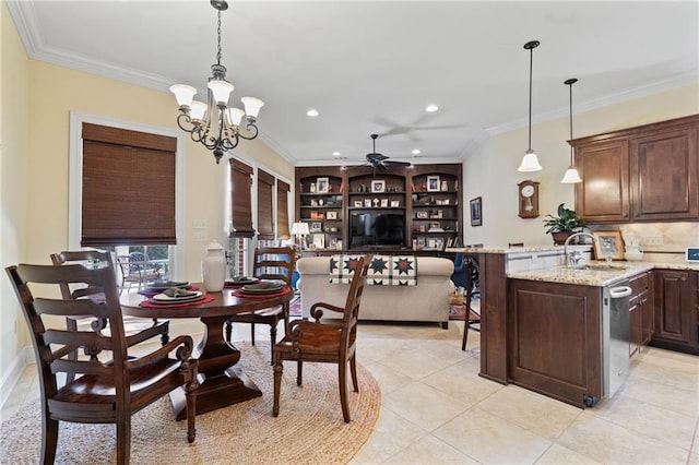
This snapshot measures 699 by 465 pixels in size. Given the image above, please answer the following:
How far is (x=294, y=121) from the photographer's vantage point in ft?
15.8

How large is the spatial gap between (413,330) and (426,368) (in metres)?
1.09

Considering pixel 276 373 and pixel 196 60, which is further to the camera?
pixel 196 60

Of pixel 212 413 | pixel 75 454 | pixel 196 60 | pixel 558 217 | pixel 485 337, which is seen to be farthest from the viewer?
pixel 558 217

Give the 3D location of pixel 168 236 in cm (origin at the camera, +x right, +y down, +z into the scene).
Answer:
(-201, 4, 353)

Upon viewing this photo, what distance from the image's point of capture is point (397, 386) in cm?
242

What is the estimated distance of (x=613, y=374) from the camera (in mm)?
2156

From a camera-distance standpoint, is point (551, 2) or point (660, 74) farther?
point (660, 74)

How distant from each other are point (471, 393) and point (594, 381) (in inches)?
30.6

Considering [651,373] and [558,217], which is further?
[558,217]

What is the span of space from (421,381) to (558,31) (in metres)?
3.12

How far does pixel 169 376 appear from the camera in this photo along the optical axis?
1606 millimetres

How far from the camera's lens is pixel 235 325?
4254mm

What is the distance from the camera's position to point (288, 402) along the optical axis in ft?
7.18

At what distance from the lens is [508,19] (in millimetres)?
2529

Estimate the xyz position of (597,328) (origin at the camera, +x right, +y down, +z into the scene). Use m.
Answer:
(1.61, 0.62, 2.05)

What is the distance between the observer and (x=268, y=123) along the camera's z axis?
4895 millimetres

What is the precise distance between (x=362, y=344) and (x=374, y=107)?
303cm

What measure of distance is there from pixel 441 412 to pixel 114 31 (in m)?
3.89

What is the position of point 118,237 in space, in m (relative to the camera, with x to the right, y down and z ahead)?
(-2.36, 0.05, 3.24)

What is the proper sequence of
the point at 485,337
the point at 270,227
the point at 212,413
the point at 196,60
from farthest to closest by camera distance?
1. the point at 270,227
2. the point at 196,60
3. the point at 485,337
4. the point at 212,413

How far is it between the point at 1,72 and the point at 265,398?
3.01 metres

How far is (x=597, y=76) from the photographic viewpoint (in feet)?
11.2
